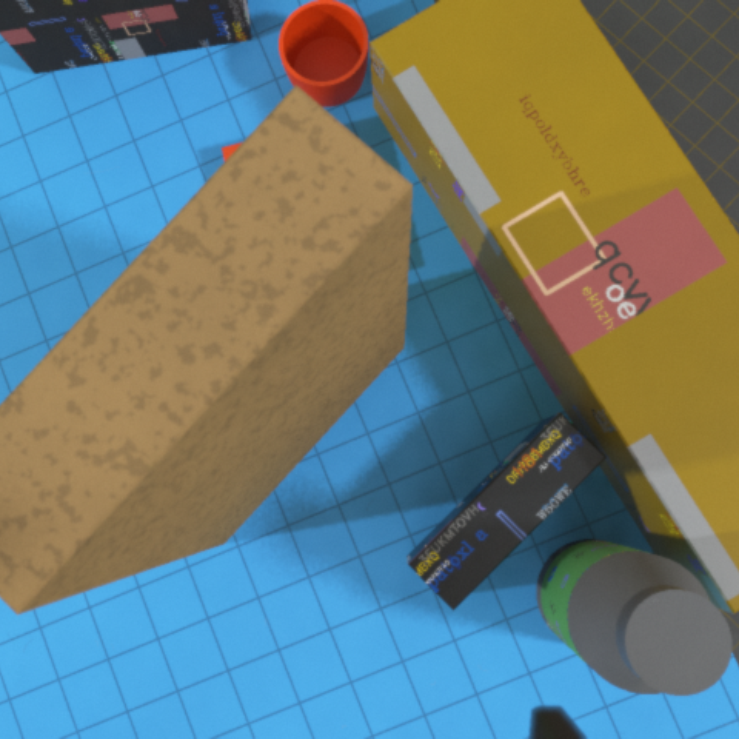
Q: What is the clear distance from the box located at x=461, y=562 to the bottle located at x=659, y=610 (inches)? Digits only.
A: 0.7
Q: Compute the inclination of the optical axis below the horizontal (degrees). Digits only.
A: 83
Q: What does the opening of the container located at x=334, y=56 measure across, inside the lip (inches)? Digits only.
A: 1.4
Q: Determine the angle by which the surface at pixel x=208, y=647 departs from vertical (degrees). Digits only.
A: 90
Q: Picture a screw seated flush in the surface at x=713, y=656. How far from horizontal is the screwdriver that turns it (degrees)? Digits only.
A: 90
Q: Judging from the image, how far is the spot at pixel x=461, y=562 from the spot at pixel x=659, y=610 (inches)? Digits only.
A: 3.8
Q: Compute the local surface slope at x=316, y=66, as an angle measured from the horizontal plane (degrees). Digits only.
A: 0
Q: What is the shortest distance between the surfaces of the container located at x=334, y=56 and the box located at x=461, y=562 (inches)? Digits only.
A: 6.5
